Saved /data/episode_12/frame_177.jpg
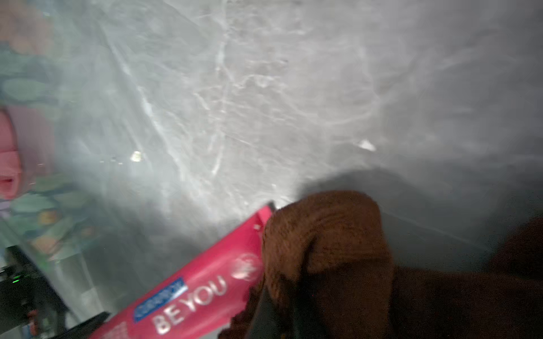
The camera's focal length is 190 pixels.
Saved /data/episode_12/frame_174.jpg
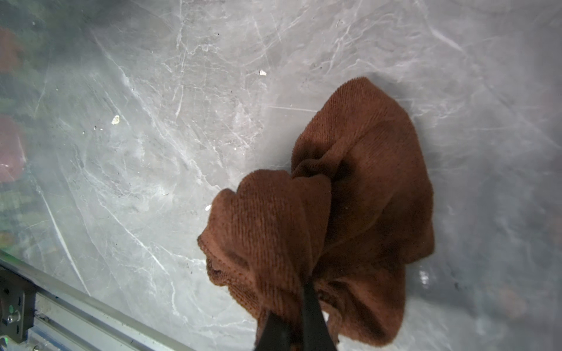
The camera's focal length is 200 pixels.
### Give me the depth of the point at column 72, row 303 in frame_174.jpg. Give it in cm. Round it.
24

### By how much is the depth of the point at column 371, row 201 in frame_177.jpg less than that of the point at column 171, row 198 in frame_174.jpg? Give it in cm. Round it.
11

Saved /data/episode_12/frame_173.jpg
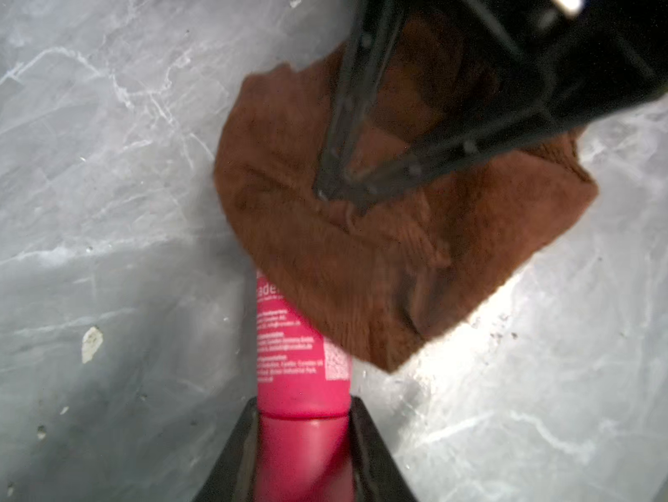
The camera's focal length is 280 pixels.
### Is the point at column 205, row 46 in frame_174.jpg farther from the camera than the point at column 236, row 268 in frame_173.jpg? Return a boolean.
true

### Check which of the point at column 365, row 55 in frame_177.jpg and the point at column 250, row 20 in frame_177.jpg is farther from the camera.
point at column 250, row 20 in frame_177.jpg

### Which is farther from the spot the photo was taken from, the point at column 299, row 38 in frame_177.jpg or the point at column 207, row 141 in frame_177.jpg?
point at column 207, row 141 in frame_177.jpg

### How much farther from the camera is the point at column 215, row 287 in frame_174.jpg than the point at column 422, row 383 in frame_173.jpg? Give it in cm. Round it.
6

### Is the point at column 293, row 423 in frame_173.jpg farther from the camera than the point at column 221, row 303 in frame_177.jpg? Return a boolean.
false

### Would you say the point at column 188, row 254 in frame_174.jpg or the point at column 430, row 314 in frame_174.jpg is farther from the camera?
point at column 188, row 254 in frame_174.jpg

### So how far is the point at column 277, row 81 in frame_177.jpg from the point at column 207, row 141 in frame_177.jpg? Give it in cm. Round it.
6

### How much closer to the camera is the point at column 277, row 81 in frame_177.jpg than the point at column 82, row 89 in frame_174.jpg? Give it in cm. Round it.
13

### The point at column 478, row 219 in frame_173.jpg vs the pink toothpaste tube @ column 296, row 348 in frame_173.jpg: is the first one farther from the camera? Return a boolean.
true

